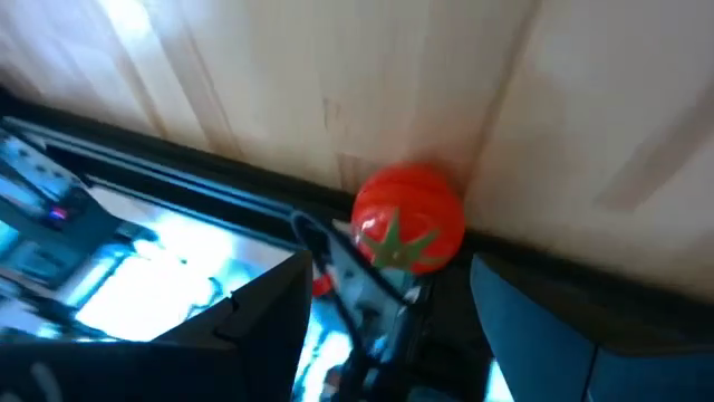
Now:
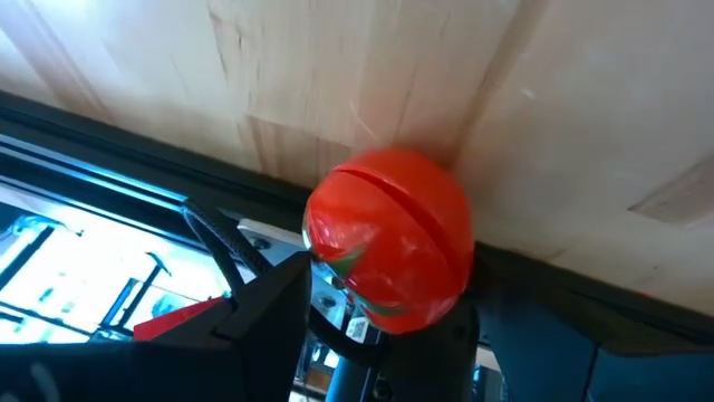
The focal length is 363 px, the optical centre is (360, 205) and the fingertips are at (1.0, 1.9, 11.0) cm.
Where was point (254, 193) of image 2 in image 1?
[336, 203]
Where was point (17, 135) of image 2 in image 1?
[187, 170]
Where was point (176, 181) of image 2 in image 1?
[286, 197]
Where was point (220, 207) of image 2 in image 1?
[315, 213]
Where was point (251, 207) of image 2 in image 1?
[334, 212]
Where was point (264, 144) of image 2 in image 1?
[346, 170]
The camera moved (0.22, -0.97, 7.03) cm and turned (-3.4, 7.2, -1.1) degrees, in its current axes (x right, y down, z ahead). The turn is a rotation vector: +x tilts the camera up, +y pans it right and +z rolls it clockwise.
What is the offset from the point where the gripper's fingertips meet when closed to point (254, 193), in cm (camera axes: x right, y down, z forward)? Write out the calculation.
Match in image 1: (336, 203)
Lens distortion: small
Corrected for the turn = (336, 203) rotated by (3.4, -7.2, 1.1) degrees = (290, 180)
Parallax in x = 290 - 254 = 36 px
Pixels from centre = 290 - 360 = -70 px
Depth = (focal length · move right - pixels from centre · move ahead) / parallax = (363 · 0.22 - (-70) · 7.03) / 36 = (79.86 - (-492.1)) / 36 = 571.96 / 36 = 15.9 cm
Right of the camera = (x - centre x) · depth / focal length = (254 - 360) · 15.9 / 363 = -4.6 cm
Down from the camera = (y - centre y) · depth / focal length = (193 - 205) · 15.9 / 363 = -0.5 cm
From the fingertips = (right, down, depth) - fingertips = (-4.6, -0.5, 15.9) - (1.0, 1.9, 11.0) = (-5.6, -2.4, 4.9) cm
Would closing now pinch that exact spot? no
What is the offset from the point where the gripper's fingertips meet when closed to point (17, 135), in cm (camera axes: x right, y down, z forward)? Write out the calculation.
Match in image 1: (187, 170)
Lens distortion: small
Corrected for the turn = (187, 170) rotated by (3.4, -7.2, 1.1) degrees = (126, 141)
Parallax in x = 126 - 17 = 109 px
Pixels from centre = 126 - 360 = -234 px
Depth = (focal length · move right - pixels from centre · move ahead) / parallax = (363 · 0.22 - (-234) · 7.03) / 109 = (79.86 - (-1645.02)) / 109 = 1724.88 / 109 = 15.8 cm
Right of the camera ≈ -15.1 cm
Down from the camera ≈ -3.1 cm
From the fingertips = (right, down, depth) - fingertips = (-15.1, -3.1, 15.8) - (1.0, 1.9, 11.0) = (-16.1, -5.0, 4.8) cm
Would closing now pinch that exact spot? no
